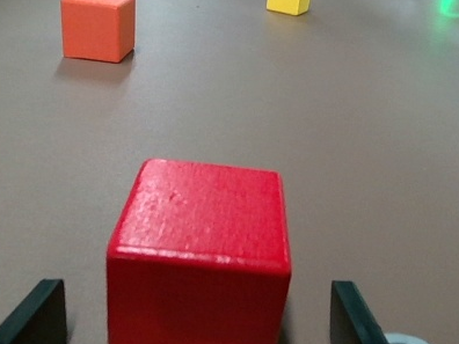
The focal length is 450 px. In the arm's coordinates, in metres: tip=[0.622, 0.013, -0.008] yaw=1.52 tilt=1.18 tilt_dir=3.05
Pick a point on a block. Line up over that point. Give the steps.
Block: pixel (198, 255)
Going straight down, the gripper lands at: (199, 291)
Gap right in the picture ≈ -0.001 m
Gap up in the picture ≈ -0.027 m, ignoring height (the point only appears above the landing spot because of the viewpoint)
Picture right, in the arm's axes = (cos(yaw), sin(yaw)) = (cos(1.52), sin(1.52)) = (0.051, 0.999)
Picture up, in the arm's axes = (-sin(yaw), cos(yaw)) = (-0.999, 0.051)
Move = gap right × picture right + gap up × picture up = -0.001 × (0.051, 0.999) + (-0.027) × (-0.999, 0.051) = (0.027, -0.002) m
Goal = tip + move = (0.622, 0.013) + (0.027, -0.002) = (0.649, 0.011) m
Length of the move = √(0.027² + (-0.002)²) = 0.027 m
Lined up before moving (within 0.02 m)? 0.027 ≥ 0.02, so no
